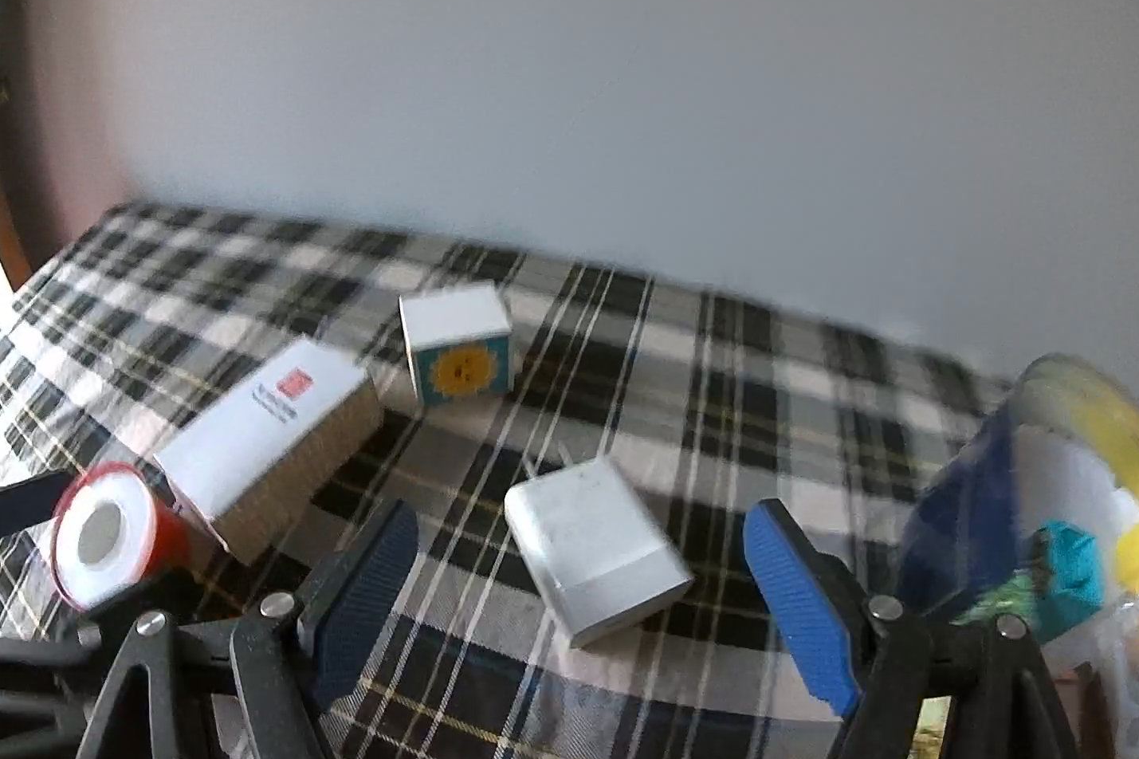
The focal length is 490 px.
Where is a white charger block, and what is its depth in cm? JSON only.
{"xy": [598, 561], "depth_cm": 11.2}
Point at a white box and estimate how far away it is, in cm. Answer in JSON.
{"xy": [271, 438], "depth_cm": 12.0}
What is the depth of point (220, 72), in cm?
21.5
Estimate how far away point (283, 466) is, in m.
0.116
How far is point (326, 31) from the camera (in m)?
0.194
